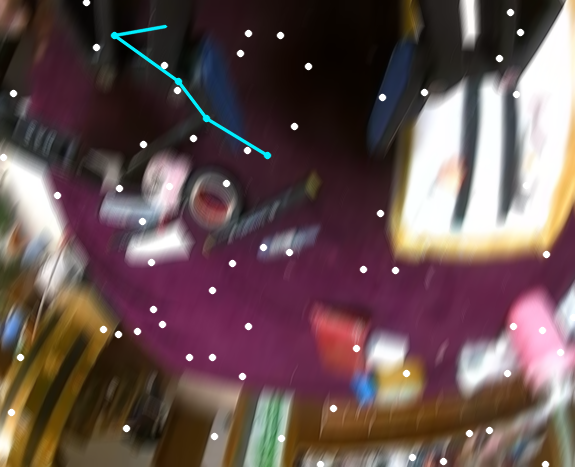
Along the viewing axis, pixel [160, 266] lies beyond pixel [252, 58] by 17.1 cm.
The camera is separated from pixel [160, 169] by 22.9 cm.
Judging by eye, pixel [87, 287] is 165.4 cm from the camera.
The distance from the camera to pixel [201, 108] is 8.5 cm.
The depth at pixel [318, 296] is 32.4 cm.
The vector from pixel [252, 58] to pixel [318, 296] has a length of 27.1 cm.
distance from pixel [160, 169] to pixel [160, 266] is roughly 17.2 cm
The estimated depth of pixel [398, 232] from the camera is 19.8 cm.
